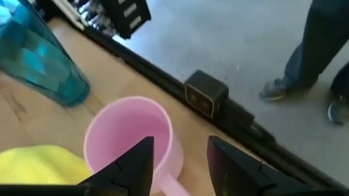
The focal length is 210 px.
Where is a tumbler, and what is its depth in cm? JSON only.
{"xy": [16, 46], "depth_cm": 23.6}
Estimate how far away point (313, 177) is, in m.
0.218
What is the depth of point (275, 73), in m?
1.133
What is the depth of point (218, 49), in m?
1.331
